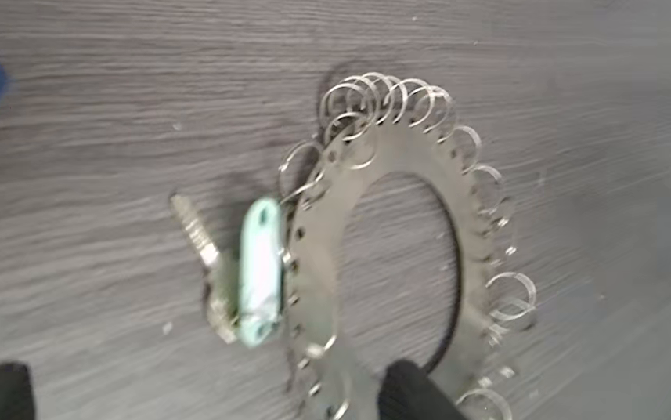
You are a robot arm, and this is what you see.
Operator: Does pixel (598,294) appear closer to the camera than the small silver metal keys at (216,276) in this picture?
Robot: Nope
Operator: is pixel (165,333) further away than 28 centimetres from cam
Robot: Nope
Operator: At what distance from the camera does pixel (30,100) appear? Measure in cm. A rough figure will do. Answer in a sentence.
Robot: Pixel (30,100) lies at roughly 14 centimetres from the camera.
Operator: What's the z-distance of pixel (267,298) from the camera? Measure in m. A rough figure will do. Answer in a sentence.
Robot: Relative to the camera, pixel (267,298) sits at a depth of 0.20 metres.
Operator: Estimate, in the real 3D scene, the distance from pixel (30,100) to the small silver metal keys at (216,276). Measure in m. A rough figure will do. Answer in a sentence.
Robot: Going straight from pixel (30,100) to the small silver metal keys at (216,276) covers 0.09 metres.
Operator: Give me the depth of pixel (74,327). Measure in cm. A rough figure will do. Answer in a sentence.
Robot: The camera is separated from pixel (74,327) by 15 centimetres.
